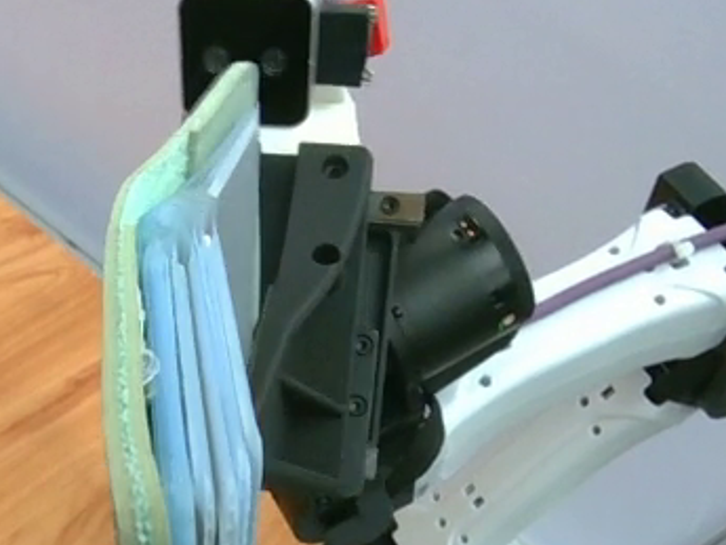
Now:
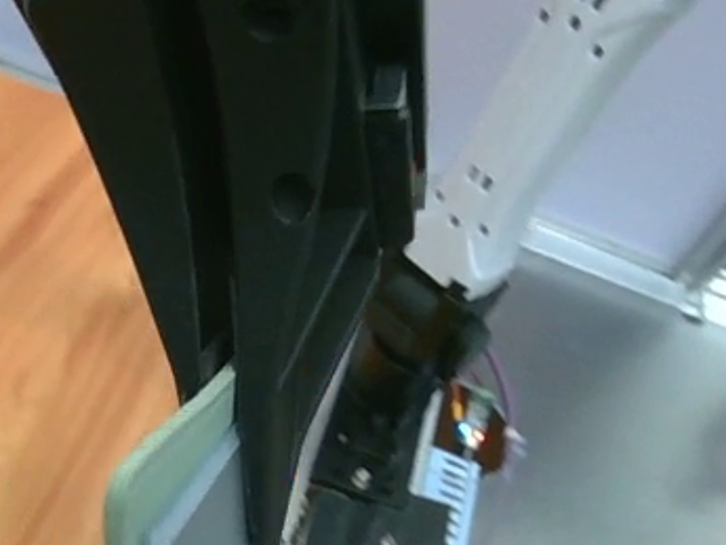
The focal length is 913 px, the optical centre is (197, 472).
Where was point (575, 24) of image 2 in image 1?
[584, 402]
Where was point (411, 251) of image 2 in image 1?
[396, 536]
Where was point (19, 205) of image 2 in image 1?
[59, 378]
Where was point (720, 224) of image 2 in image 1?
out of view
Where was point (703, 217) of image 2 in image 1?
out of view
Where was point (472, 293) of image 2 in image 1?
out of view
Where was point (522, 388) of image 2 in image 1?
out of view
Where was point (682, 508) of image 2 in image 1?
out of view
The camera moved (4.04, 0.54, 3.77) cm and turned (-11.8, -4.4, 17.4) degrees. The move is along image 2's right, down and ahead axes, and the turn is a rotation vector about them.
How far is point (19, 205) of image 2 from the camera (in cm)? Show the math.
Match in image 1: (59, 378)
Lens distortion: small
Corrected for the turn = (59, 378) rotated by (11.8, 4.4, -17.4) degrees = (74, 223)
Disparity in x = 74 - 19 = 55 px
Pixels from centre = 74 - 197 = -123 px
Depth = (focal length * move right - pixels from centre * move ahead) / disparity = (913 * 4.04 - (-123) * 3.77) / 55 = (3688.52 - (-463.71)) / 55 = 4152.23 / 55 = 75.5 cm
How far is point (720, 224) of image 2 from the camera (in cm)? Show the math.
Match in image 1: out of view, so can't triangulate
Estimated depth: about 80.2 cm
